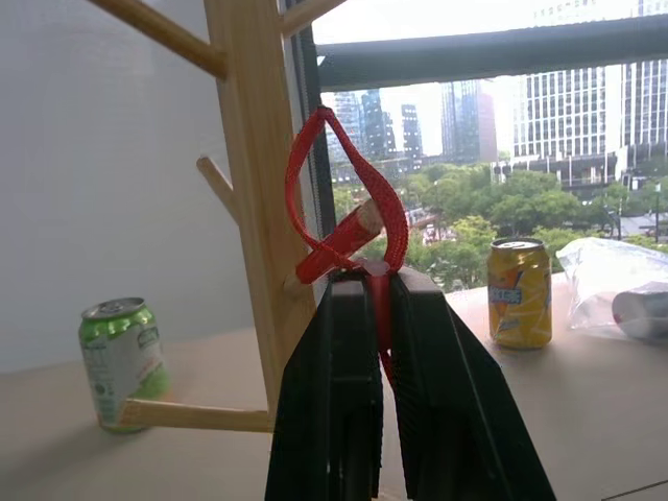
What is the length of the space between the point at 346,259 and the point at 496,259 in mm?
384

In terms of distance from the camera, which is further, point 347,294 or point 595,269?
point 595,269

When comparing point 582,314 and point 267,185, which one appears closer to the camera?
point 267,185

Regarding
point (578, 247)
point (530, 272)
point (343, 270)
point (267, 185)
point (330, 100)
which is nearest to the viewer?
point (343, 270)

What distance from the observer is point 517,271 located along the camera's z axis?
0.424 m

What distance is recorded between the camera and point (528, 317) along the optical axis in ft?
1.409

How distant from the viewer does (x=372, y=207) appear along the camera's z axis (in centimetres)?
10.3

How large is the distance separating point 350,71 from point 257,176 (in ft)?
2.208

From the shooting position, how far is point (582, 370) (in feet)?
1.258

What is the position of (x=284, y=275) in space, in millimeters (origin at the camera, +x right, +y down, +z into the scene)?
(-19, 9, 159)

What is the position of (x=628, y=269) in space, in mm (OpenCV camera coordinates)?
(339, 21, 473)

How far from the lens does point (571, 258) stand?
1.806 feet

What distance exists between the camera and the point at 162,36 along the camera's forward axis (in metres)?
0.141

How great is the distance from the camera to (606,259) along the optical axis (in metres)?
0.517

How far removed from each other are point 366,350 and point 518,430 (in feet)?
0.082

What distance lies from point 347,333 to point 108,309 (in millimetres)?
369

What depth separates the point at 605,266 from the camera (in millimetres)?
500

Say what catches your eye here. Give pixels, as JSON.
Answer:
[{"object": "red keychain", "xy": [343, 187]}]
